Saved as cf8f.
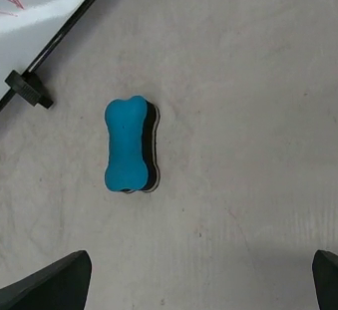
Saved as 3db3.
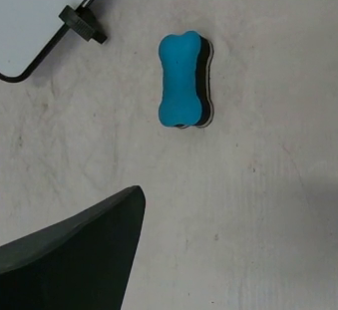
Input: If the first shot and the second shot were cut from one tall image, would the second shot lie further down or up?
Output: Down
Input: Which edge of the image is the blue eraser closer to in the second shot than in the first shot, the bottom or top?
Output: Top
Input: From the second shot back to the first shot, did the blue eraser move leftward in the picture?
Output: Yes
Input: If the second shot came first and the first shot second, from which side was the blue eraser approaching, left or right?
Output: Right
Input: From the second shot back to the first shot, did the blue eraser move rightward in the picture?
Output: No
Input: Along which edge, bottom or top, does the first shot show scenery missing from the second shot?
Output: Top
